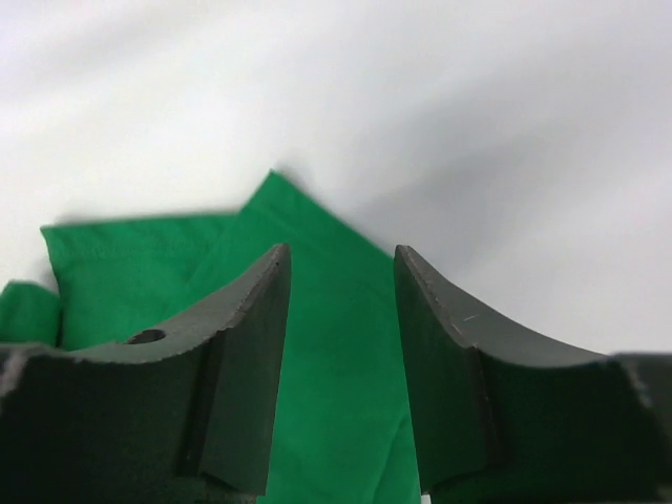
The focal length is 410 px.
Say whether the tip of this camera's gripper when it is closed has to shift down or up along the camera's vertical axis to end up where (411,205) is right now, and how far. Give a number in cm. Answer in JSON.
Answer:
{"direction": "up", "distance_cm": 4.3}

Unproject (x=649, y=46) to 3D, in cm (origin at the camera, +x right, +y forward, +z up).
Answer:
(16.8, 22.1, 11.3)

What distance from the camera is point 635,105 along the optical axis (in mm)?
221

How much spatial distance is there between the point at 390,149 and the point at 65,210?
6.68 inches

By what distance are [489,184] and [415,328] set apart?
0.446 feet

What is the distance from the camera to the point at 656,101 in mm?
222

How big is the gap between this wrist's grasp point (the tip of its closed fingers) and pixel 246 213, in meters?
0.082

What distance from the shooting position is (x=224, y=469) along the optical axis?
77 mm

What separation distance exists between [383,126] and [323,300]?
0.095 metres

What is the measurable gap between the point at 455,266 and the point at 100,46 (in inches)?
8.46

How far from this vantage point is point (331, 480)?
8.10 inches

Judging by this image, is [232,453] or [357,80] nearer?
[232,453]

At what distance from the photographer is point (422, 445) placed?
0.319ft

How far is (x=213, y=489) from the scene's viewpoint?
0.249ft

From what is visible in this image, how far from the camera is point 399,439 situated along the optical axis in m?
0.210

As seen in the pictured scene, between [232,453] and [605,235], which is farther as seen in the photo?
[605,235]

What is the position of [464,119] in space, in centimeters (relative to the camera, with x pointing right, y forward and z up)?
(6.5, 21.6, 7.2)

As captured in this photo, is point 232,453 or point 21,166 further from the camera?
point 21,166

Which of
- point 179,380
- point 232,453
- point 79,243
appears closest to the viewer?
point 179,380

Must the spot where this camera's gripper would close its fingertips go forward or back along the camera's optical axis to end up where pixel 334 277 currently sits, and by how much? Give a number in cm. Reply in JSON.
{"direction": "forward", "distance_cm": 6.0}

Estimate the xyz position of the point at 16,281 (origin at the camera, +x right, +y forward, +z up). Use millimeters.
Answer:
(-155, 193, -13)

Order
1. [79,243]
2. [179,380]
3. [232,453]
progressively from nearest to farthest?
[179,380], [232,453], [79,243]

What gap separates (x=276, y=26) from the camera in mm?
211

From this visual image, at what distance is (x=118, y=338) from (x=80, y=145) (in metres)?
0.100

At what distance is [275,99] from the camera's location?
0.692 ft

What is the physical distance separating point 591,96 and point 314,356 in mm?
203

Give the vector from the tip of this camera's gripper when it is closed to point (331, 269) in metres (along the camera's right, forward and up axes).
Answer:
(-0.004, 0.060, 0.009)
